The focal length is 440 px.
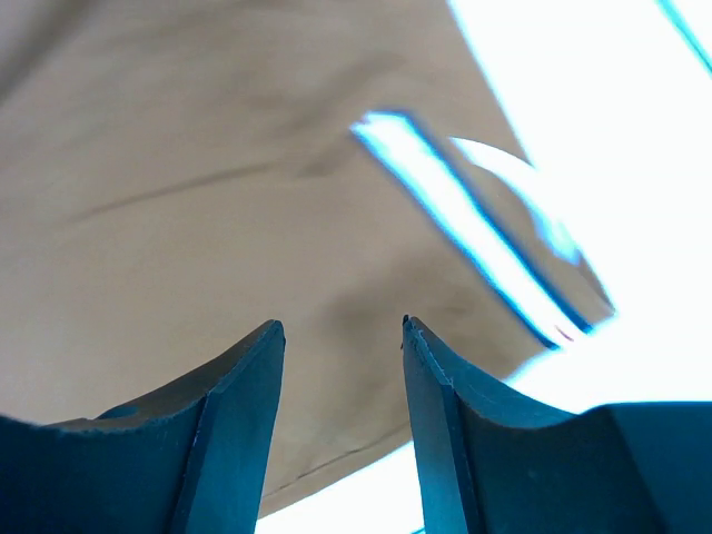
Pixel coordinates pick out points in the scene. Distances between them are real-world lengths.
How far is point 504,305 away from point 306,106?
0.125m

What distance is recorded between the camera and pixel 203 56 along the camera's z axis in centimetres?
18.2

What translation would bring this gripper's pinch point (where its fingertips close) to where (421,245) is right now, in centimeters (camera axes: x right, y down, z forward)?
(3.4, -3.0, 5.0)

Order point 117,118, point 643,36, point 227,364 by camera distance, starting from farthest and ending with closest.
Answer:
point 117,118 → point 643,36 → point 227,364

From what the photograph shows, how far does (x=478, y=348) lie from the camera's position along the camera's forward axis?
0.213 metres

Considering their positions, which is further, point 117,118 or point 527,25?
point 117,118

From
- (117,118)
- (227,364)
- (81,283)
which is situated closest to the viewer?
(227,364)

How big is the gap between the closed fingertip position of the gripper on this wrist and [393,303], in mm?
66

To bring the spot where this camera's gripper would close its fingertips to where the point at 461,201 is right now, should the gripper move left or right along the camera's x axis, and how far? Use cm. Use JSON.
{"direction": "right", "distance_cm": 5.0}

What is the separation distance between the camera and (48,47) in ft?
0.620

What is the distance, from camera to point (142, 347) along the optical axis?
24.2 centimetres

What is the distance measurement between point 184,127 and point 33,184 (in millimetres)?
88

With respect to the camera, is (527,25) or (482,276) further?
(482,276)

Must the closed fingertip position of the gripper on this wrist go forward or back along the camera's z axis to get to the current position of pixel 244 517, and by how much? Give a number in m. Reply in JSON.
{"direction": "back", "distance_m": 0.051}

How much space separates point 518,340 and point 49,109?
0.243 m

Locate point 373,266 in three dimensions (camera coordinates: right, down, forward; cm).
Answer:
(0.7, -0.2, 20.6)

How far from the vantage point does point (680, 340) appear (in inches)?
7.79

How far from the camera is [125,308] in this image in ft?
0.767

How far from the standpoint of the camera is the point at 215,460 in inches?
3.12

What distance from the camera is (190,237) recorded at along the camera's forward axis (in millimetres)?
213

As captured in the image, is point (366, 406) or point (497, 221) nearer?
point (497, 221)

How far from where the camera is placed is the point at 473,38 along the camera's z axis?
16.6 cm

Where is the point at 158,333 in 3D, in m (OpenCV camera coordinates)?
(-0.108, 0.034, 0.237)

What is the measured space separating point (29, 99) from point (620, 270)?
27.6 cm

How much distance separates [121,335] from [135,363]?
0.72 inches

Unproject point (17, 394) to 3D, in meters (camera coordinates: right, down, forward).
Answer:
(-0.210, 0.076, 0.268)

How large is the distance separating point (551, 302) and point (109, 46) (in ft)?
0.733
